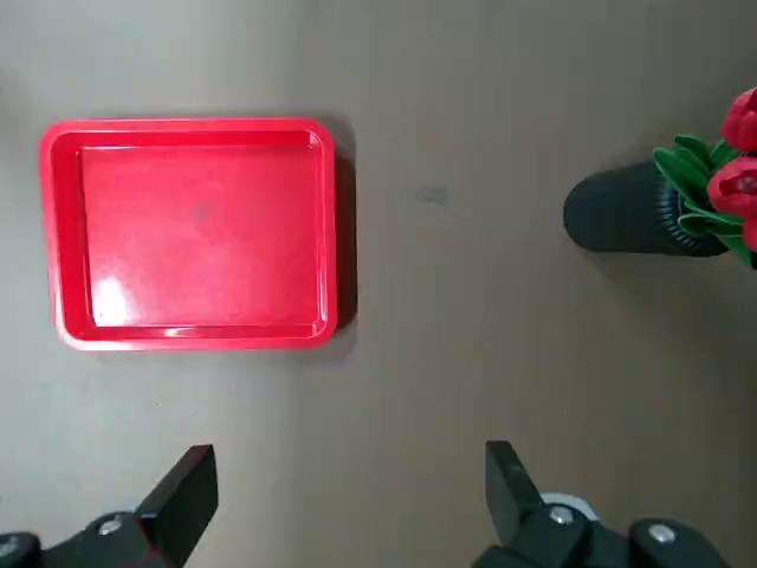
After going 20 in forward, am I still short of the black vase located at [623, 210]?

No.

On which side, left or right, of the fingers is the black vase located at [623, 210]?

The answer is right.

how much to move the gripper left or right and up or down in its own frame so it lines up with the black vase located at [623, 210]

Move 9.4 in to the right and 3.7 in up.

